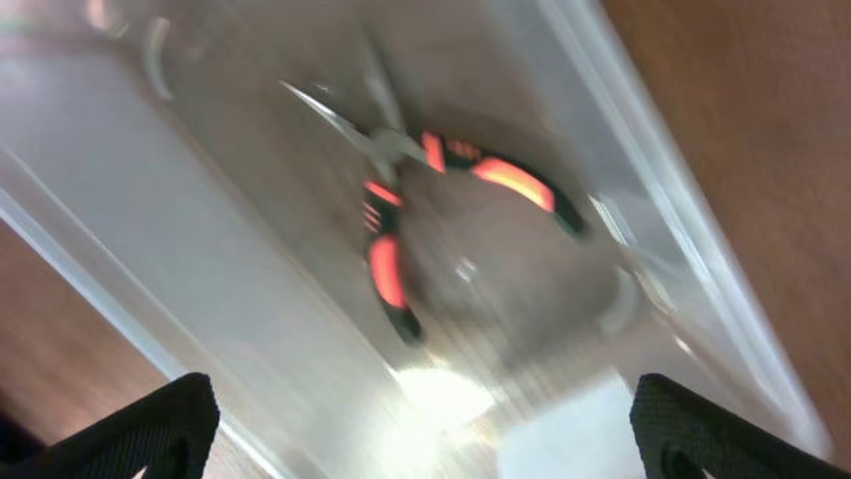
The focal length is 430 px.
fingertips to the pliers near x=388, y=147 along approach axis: 0.139 meters
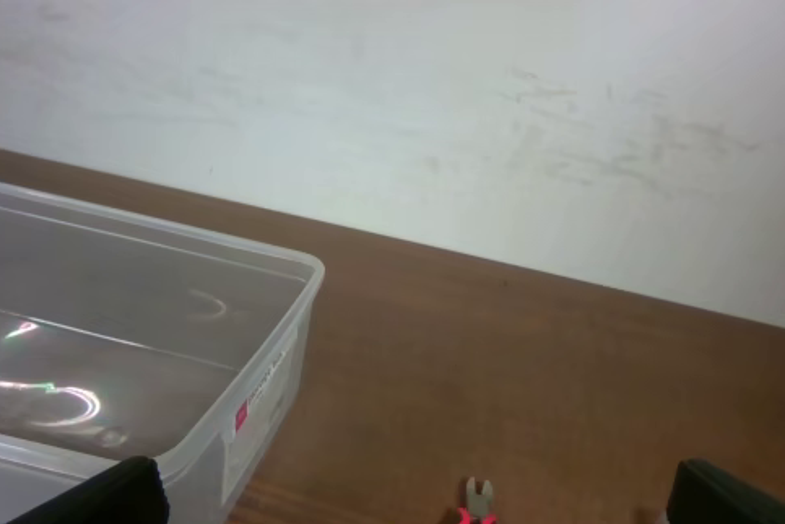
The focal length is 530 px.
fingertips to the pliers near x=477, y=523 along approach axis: 0.142 meters
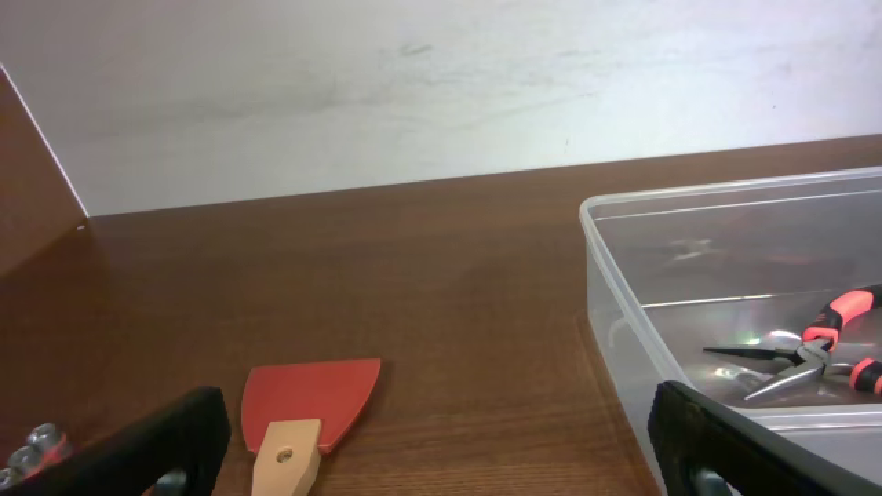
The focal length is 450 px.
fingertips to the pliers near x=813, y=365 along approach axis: 0.144 meters
